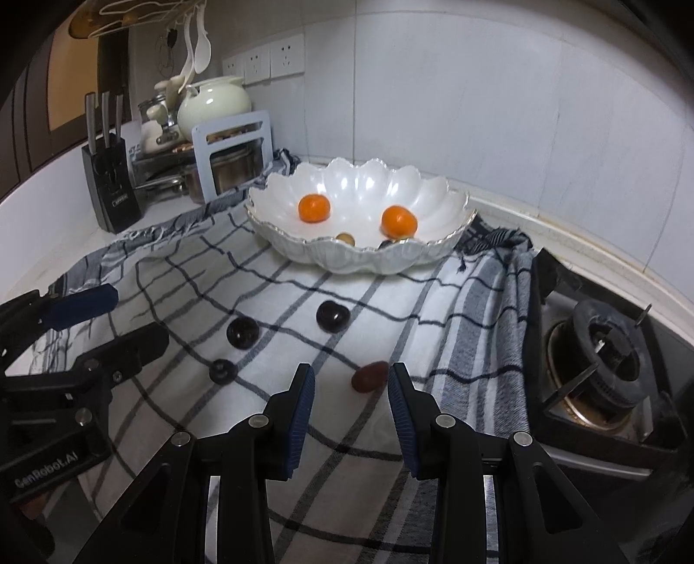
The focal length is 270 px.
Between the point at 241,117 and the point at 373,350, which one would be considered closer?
the point at 373,350

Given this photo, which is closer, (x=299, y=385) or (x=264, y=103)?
(x=299, y=385)

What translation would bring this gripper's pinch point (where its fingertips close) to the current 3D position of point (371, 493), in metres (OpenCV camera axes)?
(0.011, 0.082, 0.002)

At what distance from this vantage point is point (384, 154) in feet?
1.374

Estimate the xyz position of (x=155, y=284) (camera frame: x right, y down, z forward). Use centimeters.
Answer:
(-25.3, -1.8, 27.8)

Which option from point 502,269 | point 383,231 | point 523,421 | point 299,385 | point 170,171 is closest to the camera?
point 299,385

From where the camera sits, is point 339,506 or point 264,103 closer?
point 339,506

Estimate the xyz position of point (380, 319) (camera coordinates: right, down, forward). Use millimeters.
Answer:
(26, 19, 242)

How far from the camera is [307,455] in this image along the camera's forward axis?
15.0 cm

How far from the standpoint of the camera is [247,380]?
191 mm

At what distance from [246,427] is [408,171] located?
42.5cm

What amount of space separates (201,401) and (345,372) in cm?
11.8

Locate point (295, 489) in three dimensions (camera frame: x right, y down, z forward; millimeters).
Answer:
(-34, 118, 132)

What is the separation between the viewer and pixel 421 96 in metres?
0.320

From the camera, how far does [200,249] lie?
0.334 metres

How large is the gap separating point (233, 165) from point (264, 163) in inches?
3.03

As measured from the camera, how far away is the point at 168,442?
0.195 feet

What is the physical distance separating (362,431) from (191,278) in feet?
0.861

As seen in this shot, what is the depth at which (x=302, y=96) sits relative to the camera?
408 mm

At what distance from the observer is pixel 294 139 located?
481 millimetres

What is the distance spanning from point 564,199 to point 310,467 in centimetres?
47.2

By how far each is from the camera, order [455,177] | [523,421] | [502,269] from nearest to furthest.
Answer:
[523,421], [502,269], [455,177]

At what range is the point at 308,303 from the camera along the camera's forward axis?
25.6cm

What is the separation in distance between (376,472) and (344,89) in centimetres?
52.9

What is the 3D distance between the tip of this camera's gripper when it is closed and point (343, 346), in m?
0.090

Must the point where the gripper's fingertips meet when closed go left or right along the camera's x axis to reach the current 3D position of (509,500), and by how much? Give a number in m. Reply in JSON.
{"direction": "right", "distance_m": 0.041}

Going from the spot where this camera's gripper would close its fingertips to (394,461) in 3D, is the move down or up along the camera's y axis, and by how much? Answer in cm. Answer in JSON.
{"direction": "down", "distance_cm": 6.8}
